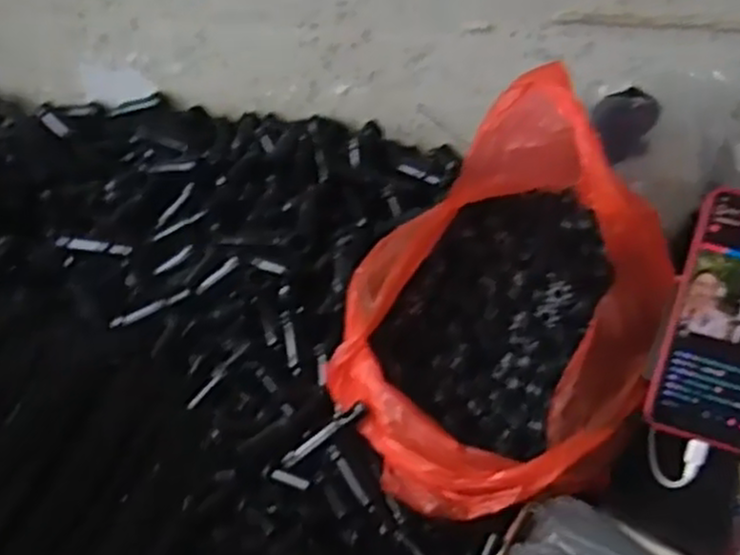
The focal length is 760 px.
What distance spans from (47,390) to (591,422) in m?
0.375

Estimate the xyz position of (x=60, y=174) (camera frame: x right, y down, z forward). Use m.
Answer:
(-0.300, -0.099, 0.741)

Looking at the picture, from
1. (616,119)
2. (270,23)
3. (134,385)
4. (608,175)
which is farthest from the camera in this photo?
(270,23)

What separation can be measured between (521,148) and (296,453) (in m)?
0.278

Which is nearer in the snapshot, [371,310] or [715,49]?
[371,310]

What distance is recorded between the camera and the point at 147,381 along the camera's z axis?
1.879 feet

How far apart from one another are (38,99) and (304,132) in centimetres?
27.0

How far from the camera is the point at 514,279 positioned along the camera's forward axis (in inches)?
22.59

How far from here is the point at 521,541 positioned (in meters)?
0.515

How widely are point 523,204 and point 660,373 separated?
176 millimetres

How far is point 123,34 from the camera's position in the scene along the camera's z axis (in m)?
0.743

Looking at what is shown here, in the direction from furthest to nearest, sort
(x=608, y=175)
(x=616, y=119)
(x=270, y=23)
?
1. (x=270, y=23)
2. (x=616, y=119)
3. (x=608, y=175)

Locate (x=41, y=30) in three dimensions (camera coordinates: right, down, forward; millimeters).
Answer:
(-315, -237, 733)

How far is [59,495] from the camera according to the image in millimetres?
476

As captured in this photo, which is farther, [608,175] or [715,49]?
[715,49]

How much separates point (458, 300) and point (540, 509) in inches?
6.39

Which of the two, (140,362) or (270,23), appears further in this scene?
(270,23)

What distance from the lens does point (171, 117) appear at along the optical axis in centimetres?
77.7

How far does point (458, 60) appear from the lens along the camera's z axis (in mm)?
767

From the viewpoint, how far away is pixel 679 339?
503 millimetres

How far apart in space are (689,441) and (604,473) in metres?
0.072

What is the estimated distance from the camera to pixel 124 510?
0.491 meters

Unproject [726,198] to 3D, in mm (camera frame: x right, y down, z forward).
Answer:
(231, -51, 495)
